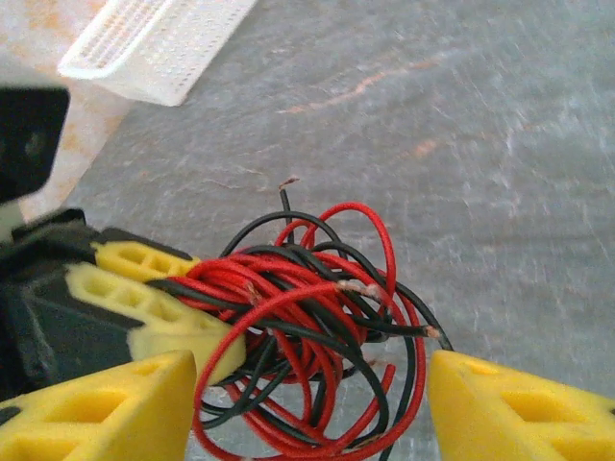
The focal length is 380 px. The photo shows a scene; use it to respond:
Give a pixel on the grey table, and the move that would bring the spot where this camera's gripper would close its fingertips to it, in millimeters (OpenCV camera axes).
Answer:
[501,144], offset (136, -95, 175)

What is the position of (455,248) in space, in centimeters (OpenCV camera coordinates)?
(9.6, 1.4, 25.0)

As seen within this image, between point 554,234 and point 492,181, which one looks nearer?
point 554,234

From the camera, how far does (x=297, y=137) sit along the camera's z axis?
0.383 meters

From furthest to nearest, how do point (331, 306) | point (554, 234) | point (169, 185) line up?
point (169, 185) > point (554, 234) > point (331, 306)

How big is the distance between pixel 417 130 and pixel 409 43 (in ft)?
0.375

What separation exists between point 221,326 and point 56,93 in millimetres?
98

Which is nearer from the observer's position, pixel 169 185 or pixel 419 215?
pixel 419 215

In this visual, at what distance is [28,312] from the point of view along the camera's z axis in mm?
114

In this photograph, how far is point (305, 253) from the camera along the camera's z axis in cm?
13.4

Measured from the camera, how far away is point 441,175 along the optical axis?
0.921 feet

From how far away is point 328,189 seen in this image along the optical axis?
33.0cm

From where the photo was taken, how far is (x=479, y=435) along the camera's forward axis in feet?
0.222

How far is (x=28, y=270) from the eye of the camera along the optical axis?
13.0 centimetres

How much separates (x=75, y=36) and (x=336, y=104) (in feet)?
1.710

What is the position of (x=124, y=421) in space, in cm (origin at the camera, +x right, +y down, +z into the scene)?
(-3.1, 3.2, 6.1)

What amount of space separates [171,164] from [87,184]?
0.191m

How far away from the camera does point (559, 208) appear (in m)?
0.229
